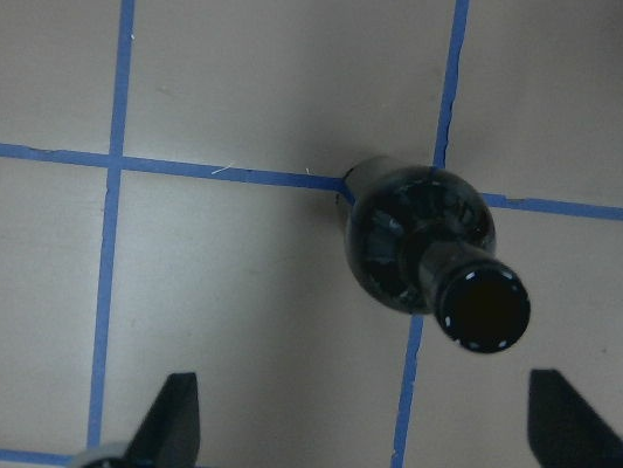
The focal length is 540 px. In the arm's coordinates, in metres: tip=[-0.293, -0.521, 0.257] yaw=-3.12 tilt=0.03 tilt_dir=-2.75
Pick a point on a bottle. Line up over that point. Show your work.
Bottle: pixel (416, 222)
Where the gripper would land: (325, 232)
Offset right in the picture ≈ 0.035 m
Offset up in the picture ≈ 0.034 m
Picture right, in the arm's axes = (cos(yaw), sin(yaw)) = (cos(-3.12), sin(-3.12)) = (-1.000, -0.022)
Picture up, in the arm's axes = (-sin(yaw), cos(yaw)) = (0.022, -1.000)
Move = offset right × picture right + offset up × picture up = 0.035 × (-1.000, -0.022) + 0.034 × (0.022, -1.000) = (-0.034, -0.035) m
Target = tip + move = (-0.293, -0.521) + (-0.034, -0.035) = (-0.327, -0.556) m
Distance to move = √((-0.034)² + (-0.035)²) = 0.049 m
Lined up before the move (within 0.02 m)? 0.049 ≥ 0.02, so no
